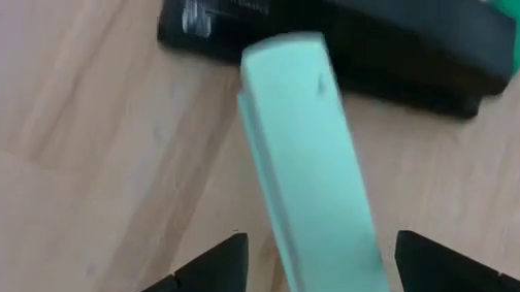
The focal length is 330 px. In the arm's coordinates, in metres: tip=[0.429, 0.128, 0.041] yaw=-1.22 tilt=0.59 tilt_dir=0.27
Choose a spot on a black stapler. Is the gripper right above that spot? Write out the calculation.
Black stapler: pixel (369, 46)
Spot straight below the gripper: (321, 244)
Gap right in the picture ~ 0.020 m
Gap up in the picture ~ 0.074 m
Picture right, in the arm's axes = (cos(yaw), sin(yaw)) = (cos(-1.22), sin(-1.22)) = (0.344, -0.939)
Picture up, in the arm's axes = (-sin(yaw), cos(yaw)) = (0.939, 0.344)
Move = gap right * picture right + gap up * picture up = 0.020 * (0.344, -0.939) + 0.074 * (0.939, 0.344) = (0.076, 0.007) m
Target = tip + move = (0.429, 0.128) + (0.076, 0.007) = (0.505, 0.135) m
Length of the move = sqrt(0.076**2 + 0.007**2) = 0.076 m
Lined up (within 0.02 m)? 0.076 >= 0.02, so no
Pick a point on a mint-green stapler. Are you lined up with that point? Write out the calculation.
Mint-green stapler: pixel (314, 185)
Spot straight below the gripper: (321, 244)
Gap right in the picture ~ -0.004 m
Gap up in the picture ~ 0.016 m
Picture right, in the arm's axes = (cos(yaw), sin(yaw)) = (cos(-1.22), sin(-1.22)) = (0.344, -0.939)
Picture up, in the arm's axes = (-sin(yaw), cos(yaw)) = (0.939, 0.344)
Move = gap right * picture right + gap up * picture up = -0.004 * (0.344, -0.939) + 0.016 * (0.939, 0.344) = (0.014, 0.009) m
Target = tip + move = (0.429, 0.128) + (0.014, 0.009) = (0.443, 0.137) m
Length of the move = sqrt(0.014**2 + 0.009**2) = 0.017 m
Lined up (within 0.02 m)? 0.017 < 0.02, so yes
